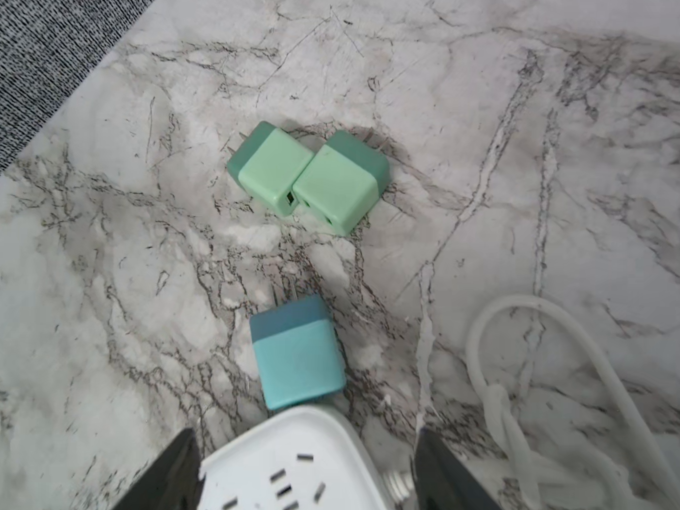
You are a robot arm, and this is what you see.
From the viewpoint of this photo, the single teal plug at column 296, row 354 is 16.8 centimetres away.
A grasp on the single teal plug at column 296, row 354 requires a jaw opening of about 4.2 centimetres.
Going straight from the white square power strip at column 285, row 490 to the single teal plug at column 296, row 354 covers 5.5 centimetres.
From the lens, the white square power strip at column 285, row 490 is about 14.5 centimetres away.
